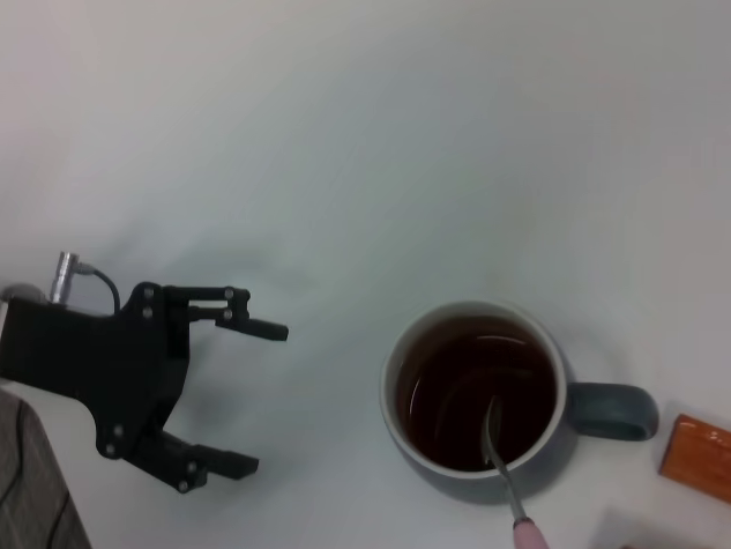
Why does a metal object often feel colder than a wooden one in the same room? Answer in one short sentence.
Metal conducts heat away from your hand faster than wood does.
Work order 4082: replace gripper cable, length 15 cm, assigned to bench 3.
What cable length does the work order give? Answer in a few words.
15 cm
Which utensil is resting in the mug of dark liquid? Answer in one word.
Spoon
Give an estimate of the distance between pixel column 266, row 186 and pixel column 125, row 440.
195 mm
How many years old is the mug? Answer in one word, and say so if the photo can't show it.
Unknown
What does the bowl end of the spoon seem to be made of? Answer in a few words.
Shiny metal
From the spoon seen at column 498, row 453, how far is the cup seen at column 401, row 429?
64 mm
